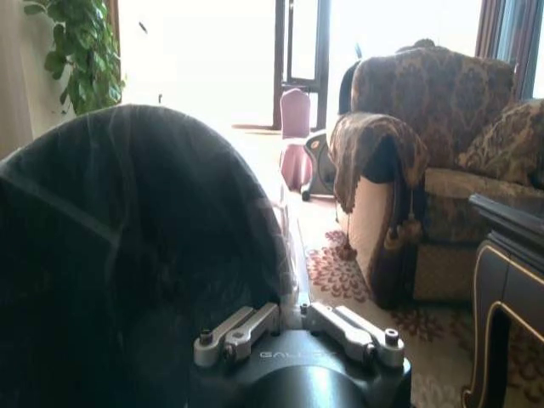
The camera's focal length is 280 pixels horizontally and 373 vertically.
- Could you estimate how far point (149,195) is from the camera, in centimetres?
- 21 centimetres from the camera.
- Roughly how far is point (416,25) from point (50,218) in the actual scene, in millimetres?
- Approximately 4252 millimetres.
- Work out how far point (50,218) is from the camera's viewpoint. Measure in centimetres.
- About 20 centimetres from the camera.
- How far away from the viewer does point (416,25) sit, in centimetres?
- Estimated at 351 centimetres.
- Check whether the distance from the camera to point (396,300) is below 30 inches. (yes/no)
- no
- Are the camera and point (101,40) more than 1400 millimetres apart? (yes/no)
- yes
